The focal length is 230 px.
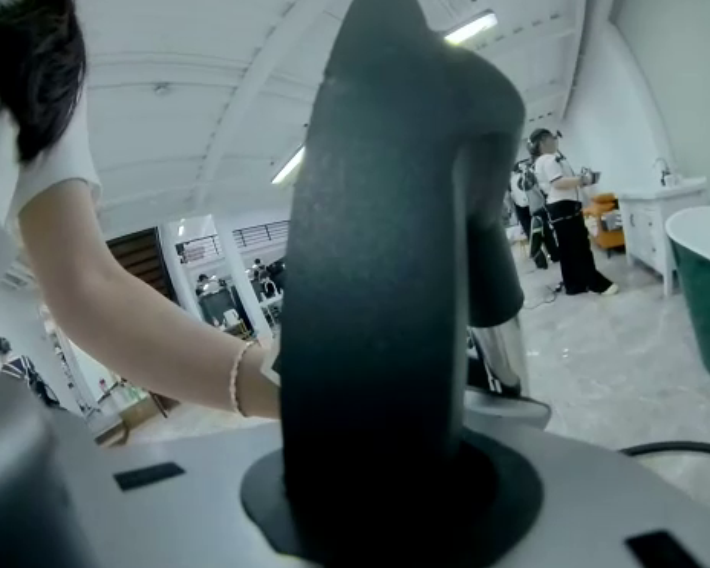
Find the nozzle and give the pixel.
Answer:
(368, 271)

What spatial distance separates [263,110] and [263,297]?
10.033 ft

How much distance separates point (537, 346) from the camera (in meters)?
1.184

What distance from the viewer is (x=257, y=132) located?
2.565 meters

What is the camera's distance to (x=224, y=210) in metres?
3.917

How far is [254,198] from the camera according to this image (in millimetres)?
4184

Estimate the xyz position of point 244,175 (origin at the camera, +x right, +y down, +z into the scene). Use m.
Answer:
(-1.824, -1.715, 3.451)

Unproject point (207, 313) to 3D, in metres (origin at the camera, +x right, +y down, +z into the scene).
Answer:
(-2.409, 0.461, 3.548)

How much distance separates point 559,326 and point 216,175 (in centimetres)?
442.4

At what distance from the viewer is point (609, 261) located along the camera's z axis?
1.645 m

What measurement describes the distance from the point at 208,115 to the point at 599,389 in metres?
3.758

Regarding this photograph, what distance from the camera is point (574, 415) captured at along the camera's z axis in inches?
25.08

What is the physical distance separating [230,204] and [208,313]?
6.326 ft

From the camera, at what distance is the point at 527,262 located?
2922mm

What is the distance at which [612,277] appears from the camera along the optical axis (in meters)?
1.359
